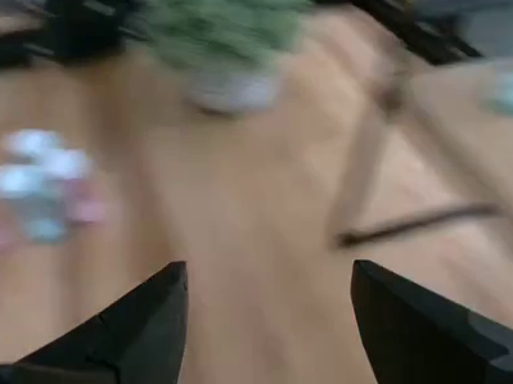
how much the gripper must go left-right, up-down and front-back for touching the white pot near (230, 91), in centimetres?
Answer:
left by 1.8 cm; up by 1.9 cm; forward by 30.2 cm
